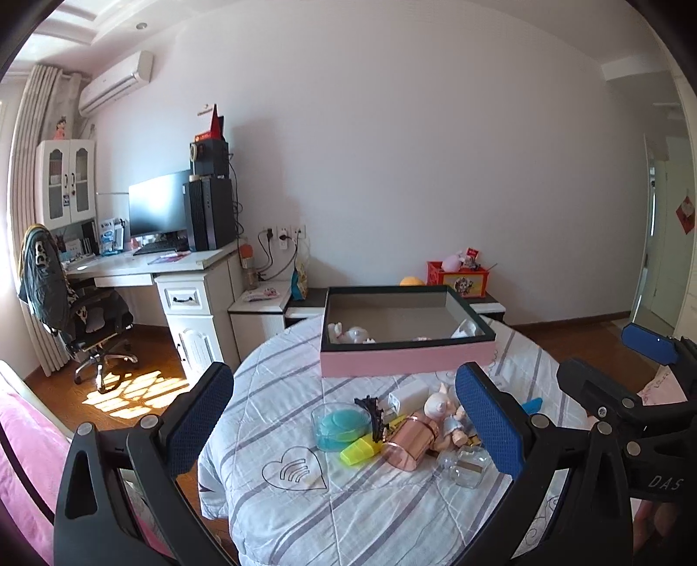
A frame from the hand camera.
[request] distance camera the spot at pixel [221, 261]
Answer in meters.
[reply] about 1.25 m
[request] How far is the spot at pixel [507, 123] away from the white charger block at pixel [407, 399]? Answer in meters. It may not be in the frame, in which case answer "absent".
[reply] about 1.89 m
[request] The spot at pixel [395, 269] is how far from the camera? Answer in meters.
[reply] about 1.63 m
